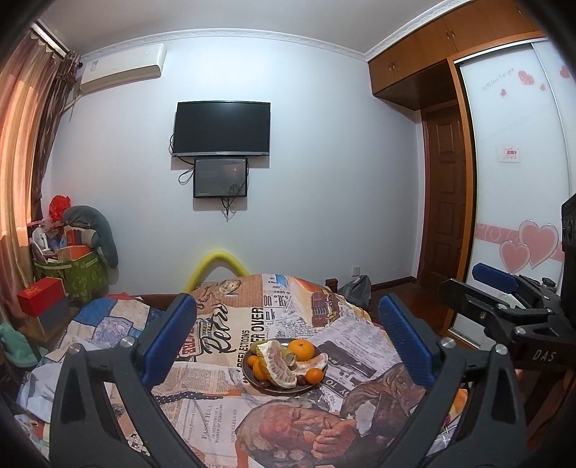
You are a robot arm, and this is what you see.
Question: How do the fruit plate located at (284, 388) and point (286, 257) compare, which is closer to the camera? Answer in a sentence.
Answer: The closer one is the fruit plate located at (284, 388).

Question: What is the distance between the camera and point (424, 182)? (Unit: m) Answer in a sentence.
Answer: The depth is 2.07 meters.

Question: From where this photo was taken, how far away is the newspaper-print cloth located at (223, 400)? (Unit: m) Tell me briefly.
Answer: 0.32 meters from the camera.

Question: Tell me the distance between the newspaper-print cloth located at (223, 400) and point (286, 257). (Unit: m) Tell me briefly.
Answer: Roughly 1.51 meters in a straight line.

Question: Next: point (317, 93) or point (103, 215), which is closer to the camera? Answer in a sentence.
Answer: Point (103, 215) is the nearer one.

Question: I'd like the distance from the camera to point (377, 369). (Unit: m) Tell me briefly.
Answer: Around 0.44 meters.

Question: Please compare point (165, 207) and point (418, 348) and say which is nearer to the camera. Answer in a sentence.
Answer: Point (418, 348) is the nearer one.

